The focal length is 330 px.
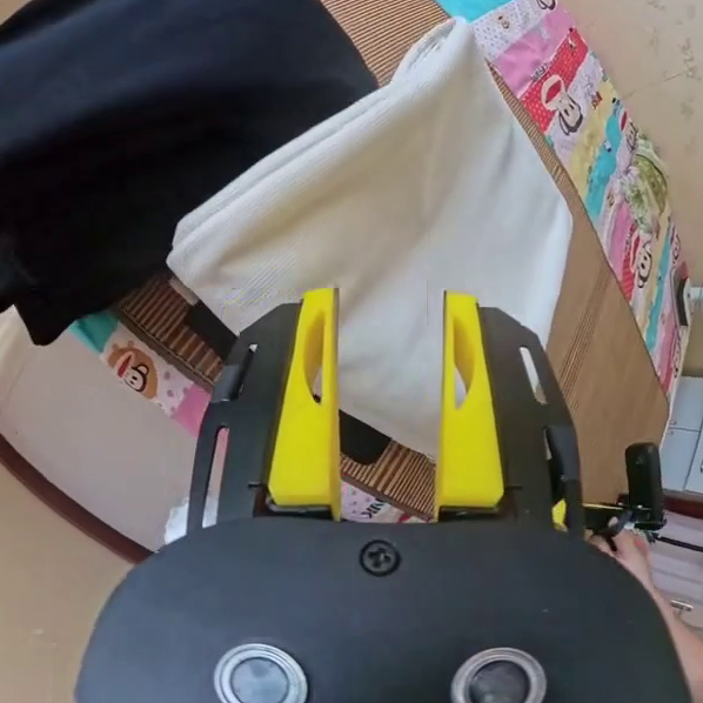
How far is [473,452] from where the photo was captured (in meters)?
0.072

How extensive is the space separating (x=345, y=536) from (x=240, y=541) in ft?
0.063

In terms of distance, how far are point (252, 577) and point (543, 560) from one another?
0.050 metres

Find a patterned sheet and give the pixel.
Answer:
(577, 113)

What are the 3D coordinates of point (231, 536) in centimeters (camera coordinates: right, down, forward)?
(-2.3, 3.5, 5.6)

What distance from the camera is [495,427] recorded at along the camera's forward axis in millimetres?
76

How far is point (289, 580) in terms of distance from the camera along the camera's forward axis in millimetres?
49

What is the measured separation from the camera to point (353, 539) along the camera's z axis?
0.054m

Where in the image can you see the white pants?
[390, 228]

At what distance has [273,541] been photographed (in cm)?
5.4

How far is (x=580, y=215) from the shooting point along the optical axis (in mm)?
492

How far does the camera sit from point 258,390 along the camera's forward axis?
0.089 m

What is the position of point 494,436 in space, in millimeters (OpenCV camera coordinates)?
(34, 21, 74)

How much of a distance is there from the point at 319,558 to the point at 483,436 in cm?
4.6

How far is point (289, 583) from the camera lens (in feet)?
0.160
